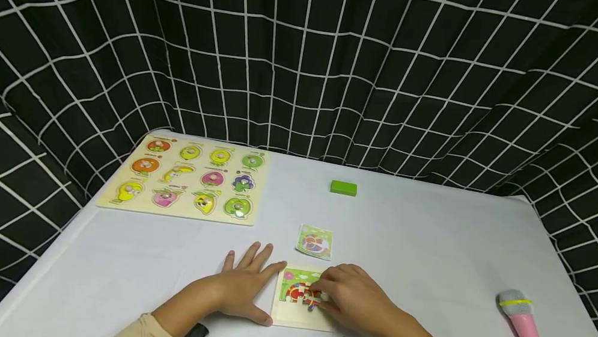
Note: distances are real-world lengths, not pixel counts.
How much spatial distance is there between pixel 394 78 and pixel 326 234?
0.357 meters

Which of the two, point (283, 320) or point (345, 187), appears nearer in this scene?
point (283, 320)

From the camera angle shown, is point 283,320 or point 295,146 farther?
point 295,146

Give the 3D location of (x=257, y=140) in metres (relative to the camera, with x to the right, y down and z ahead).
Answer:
(-0.101, -0.077, 0.722)

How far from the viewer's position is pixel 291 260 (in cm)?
53.2

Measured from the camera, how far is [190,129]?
0.717 meters

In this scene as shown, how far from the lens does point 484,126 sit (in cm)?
60.1

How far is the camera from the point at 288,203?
0.619m

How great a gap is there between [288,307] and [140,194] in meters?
0.369

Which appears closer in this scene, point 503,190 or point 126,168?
point 126,168

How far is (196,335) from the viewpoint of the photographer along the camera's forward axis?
41.2cm

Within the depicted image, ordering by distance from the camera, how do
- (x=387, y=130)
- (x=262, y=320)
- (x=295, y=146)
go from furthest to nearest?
(x=295, y=146), (x=387, y=130), (x=262, y=320)

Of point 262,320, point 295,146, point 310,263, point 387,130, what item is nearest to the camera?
point 262,320

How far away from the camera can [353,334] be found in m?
0.452

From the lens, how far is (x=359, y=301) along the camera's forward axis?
1.289ft

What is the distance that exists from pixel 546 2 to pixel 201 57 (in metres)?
0.563

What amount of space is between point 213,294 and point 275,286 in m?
0.140

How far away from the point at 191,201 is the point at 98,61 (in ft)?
1.041

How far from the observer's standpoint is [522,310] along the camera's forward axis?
1.576ft

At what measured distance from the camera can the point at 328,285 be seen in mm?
431

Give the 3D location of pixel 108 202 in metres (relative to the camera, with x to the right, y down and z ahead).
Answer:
(-0.358, 0.070, 0.568)

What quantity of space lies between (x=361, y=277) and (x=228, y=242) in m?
0.253

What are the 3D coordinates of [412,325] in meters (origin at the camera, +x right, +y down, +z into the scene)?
(0.150, 0.230, 0.367)
